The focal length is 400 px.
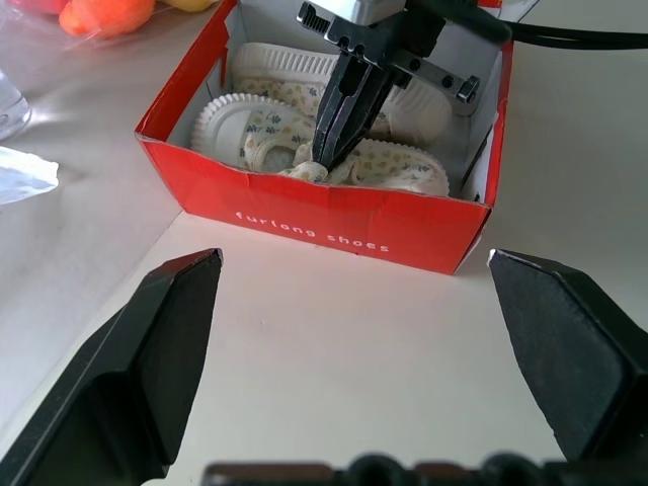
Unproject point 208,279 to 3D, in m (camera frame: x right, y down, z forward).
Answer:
(-0.027, 0.008, 0.091)

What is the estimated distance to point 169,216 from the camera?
10.49 inches

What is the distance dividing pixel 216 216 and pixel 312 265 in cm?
7.0

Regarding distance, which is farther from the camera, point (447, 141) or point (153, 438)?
point (447, 141)

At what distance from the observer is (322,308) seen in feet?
0.809

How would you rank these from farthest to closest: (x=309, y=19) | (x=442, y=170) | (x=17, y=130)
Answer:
1. (x=17, y=130)
2. (x=442, y=170)
3. (x=309, y=19)

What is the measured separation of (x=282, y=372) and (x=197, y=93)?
17.8cm

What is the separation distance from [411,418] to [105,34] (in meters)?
0.381

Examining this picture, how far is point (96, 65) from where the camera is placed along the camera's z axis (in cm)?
33.2

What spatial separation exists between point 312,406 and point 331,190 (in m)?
0.120

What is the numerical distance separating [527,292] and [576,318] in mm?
15

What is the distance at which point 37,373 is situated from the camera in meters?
0.234

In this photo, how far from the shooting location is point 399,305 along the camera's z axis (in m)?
0.245

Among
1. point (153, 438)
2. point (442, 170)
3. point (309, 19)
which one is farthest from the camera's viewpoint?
point (442, 170)

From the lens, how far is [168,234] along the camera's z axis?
26.7 centimetres

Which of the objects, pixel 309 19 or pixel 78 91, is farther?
pixel 78 91

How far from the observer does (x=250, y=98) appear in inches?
9.52

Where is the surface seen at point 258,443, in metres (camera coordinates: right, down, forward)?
(-0.035, 0.108, 0.212)

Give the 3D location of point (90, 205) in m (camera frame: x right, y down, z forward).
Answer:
(-0.162, -0.026, 0.272)

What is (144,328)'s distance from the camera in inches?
2.52

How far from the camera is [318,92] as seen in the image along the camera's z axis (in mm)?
259

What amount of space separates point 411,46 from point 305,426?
0.203m
